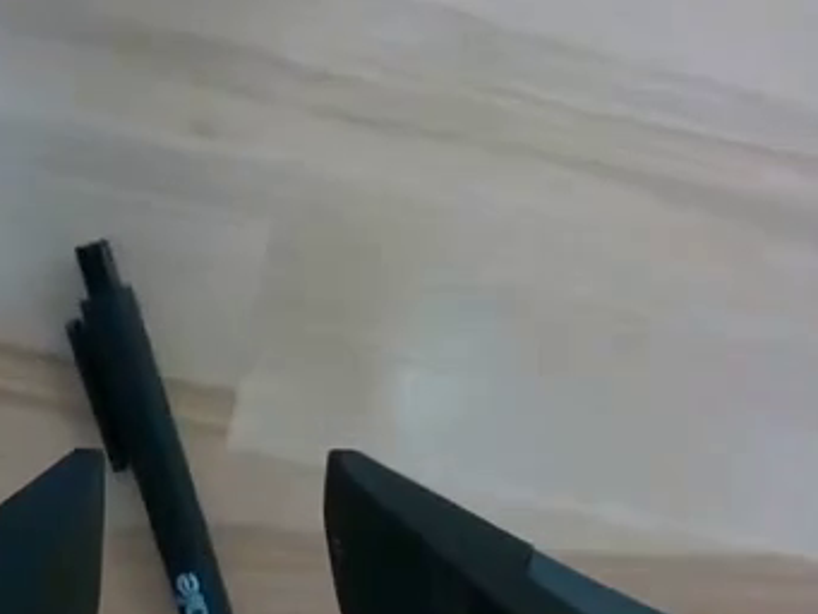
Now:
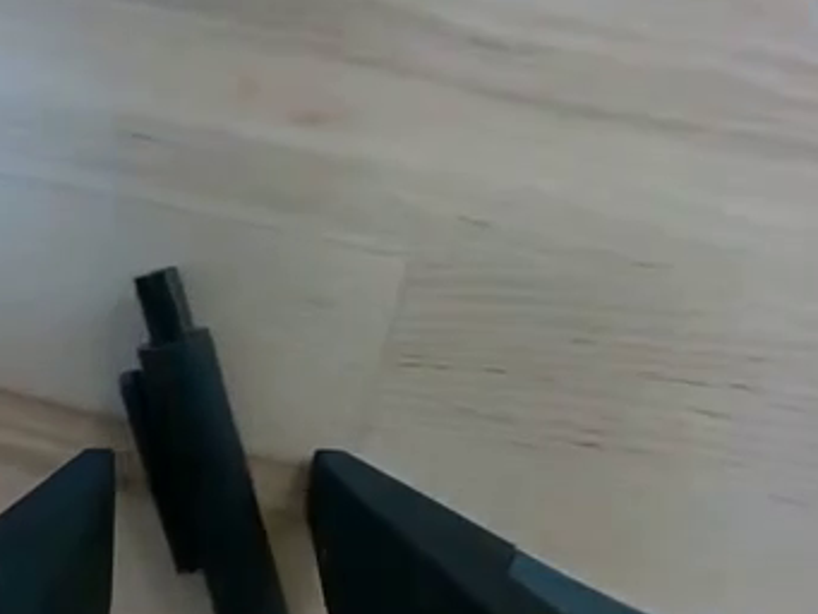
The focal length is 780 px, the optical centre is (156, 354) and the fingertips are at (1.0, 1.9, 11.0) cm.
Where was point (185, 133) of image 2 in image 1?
[108, 138]
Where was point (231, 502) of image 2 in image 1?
[154, 421]
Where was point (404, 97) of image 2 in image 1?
[267, 115]
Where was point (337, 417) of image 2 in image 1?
[226, 348]
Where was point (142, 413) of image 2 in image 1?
[84, 353]
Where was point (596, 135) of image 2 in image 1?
[398, 144]
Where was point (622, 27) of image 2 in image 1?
[410, 69]
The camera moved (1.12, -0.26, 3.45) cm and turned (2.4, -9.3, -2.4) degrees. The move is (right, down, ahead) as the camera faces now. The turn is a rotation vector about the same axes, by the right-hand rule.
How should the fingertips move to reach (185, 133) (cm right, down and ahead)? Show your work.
Same point in image 1: (108, 138)
Lens distortion: small
With the camera's turn undone = (108, 138) rotated by (-2.4, 9.3, 2.4) degrees = (243, 173)
Disparity in x = 243 - 185 = 58 px
Pixels from centre = 243 - 156 = 87 px
Depth = (focal length * move right - pixels from centre * move ahead) / disparity = (780 * 1.12 - 87 * 3.45) / 58 = (873.6 - 300.15) / 58 = 573.45 / 58 = 9.9 cm
Right of the camera = (x - centre x) * depth / focal length = (185 - 156) * 9.9 / 780 = 0.4 cm
Down from the camera = (y - centre y) * depth / focal length = (133 - 354) * 9.9 / 780 = -2.8 cm
Offset = (right, down, depth) - fingertips = (0.4, -2.8, 9.9) - (1.0, 1.9, 11.0) = (-0.6, -4.7, -1.1) cm
Would closing now pinch that exact spot? no
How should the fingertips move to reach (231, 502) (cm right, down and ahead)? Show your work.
Same point in image 1: (154, 421)
Lens distortion: small
With the camera's turn undone = (154, 421) rotated by (-2.4, 9.3, 2.4) degrees = (278, 458)
Disparity in x = 278 - 231 = 47 px
Pixels from centre = 278 - 156 = 122 px
Depth = (focal length * move right - pixels from centre * move ahead) / disparity = (780 * 1.12 - 122 * 3.45) / 47 = (873.6 - 420.9) / 47 = 452.7 / 47 = 9.6 cm
Right of the camera = (x - centre x) * depth / focal length = (231 - 156) * 9.6 / 780 = 0.9 cm
Down from the camera = (y - centre y) * depth / focal length = (502 - 354) * 9.6 / 780 = 1.8 cm
Offset = (right, down, depth) - fingertips = (0.9, 1.8, 9.6) - (1.0, 1.9, 11.0) = (-0.1, -0.1, -1.4) cm
Would closing now pinch that exact spot? yes
